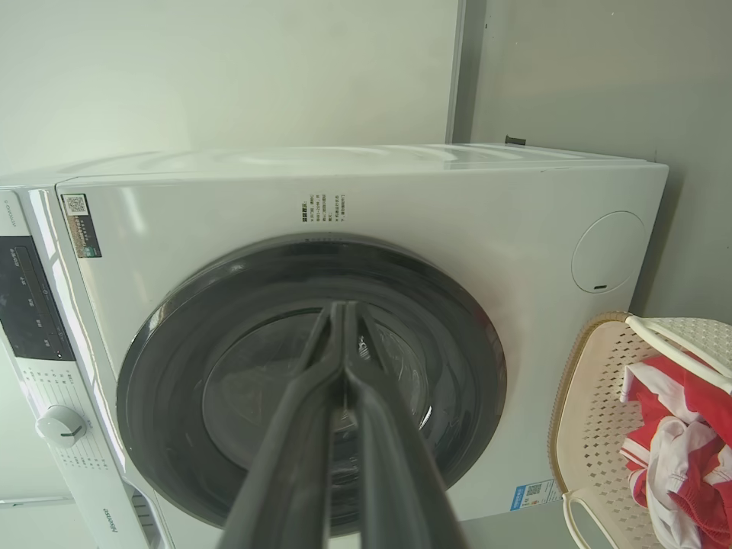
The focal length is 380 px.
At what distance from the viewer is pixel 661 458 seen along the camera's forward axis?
0.396 m

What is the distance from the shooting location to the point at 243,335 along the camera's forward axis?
472 mm

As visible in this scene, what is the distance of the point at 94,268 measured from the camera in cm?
40.9

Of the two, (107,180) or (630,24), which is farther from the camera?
(630,24)

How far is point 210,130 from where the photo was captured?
3.071 feet

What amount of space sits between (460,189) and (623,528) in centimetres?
48.3

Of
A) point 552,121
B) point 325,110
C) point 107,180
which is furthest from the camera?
point 325,110

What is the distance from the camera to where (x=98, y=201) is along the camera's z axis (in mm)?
391

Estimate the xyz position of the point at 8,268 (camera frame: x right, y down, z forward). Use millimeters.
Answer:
(-435, -8, 436)

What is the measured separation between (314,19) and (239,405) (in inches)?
34.15

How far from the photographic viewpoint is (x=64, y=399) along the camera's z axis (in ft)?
1.625

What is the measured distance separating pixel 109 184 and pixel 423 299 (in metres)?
0.365

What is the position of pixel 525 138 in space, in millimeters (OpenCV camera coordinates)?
(343, -293, 829)

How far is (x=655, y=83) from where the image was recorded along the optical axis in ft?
1.697

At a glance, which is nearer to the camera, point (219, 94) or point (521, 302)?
point (521, 302)

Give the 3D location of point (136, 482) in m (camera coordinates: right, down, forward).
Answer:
(-0.349, 0.316, 0.532)

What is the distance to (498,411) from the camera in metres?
0.517

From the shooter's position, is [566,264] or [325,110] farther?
[325,110]

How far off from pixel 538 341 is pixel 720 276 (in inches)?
8.52

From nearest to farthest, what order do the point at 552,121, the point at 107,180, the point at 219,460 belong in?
1. the point at 107,180
2. the point at 219,460
3. the point at 552,121

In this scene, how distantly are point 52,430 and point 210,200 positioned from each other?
401mm

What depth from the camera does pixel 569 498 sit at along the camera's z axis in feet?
1.643

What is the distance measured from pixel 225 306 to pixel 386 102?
2.483 ft
